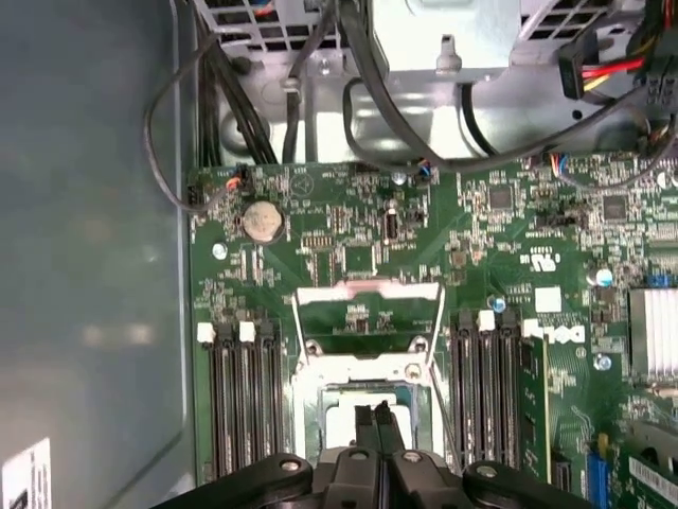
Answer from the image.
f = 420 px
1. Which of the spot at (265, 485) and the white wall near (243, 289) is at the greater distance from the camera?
no white wall in this image
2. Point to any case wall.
(96, 266)
